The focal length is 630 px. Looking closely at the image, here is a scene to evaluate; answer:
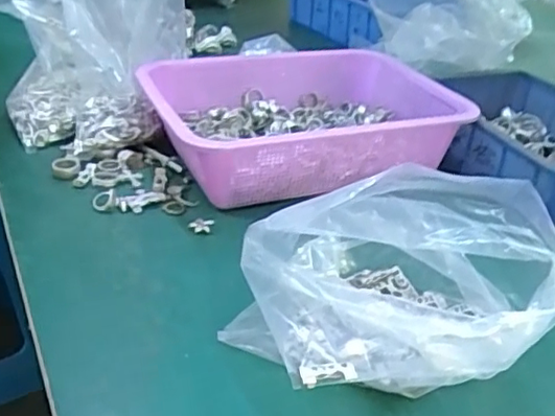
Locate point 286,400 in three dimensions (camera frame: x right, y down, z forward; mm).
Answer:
(6, 118, 385)

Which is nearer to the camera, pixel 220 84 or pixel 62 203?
pixel 62 203

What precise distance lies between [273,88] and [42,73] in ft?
0.84

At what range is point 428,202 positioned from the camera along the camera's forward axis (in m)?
0.39

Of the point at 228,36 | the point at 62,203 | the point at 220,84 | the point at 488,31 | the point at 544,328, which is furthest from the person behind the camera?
the point at 228,36

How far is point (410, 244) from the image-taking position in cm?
39.3

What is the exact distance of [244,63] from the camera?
0.70 meters

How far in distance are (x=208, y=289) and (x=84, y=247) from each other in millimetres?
115

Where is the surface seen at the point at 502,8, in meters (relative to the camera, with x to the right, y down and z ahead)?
(0.414, -0.367, 1.142)

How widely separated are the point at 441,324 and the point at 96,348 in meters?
0.22

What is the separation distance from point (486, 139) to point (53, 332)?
426 millimetres

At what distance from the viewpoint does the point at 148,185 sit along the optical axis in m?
0.60

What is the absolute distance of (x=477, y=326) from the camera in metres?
0.32

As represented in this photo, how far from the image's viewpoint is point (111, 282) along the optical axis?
1.549ft

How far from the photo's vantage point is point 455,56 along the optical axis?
75.0 cm

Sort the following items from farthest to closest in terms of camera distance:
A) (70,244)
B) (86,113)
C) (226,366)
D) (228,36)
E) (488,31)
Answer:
(228,36) > (488,31) > (86,113) > (70,244) > (226,366)

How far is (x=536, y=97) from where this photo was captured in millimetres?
766

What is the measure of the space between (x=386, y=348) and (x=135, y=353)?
0.17 meters

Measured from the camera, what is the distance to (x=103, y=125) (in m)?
0.62

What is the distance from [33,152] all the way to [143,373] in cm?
33.7

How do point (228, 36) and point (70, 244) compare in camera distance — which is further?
point (228, 36)

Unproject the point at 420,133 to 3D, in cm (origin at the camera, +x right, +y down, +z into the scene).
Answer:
(13.7, -7.2, 59.6)

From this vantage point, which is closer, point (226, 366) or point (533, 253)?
point (533, 253)
